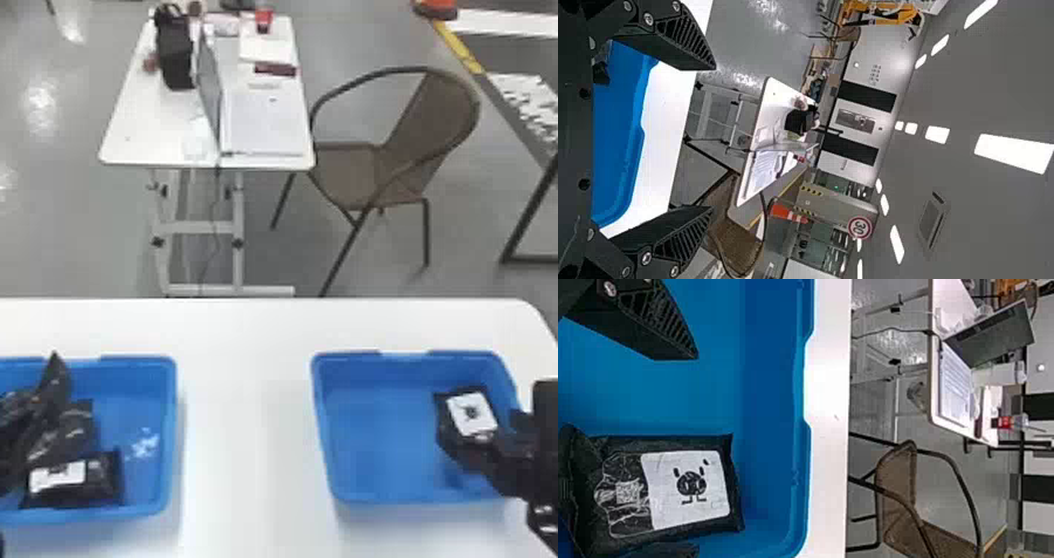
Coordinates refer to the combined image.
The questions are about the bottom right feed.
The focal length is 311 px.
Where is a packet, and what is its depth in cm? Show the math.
Position in the image: (658, 494)
Opposite edges: (570, 497), (735, 474)
Span in pixels = sqrt((735 - 570)^2 + (497 - 474)^2) = 167 px
Actual span: about 11.6 cm
Depth = focal length * actual span / span in pixels = 311 * 11.6 / 167 = 21.6 cm
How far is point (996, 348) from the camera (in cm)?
110.3
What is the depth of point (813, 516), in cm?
41.7
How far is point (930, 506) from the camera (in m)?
3.259
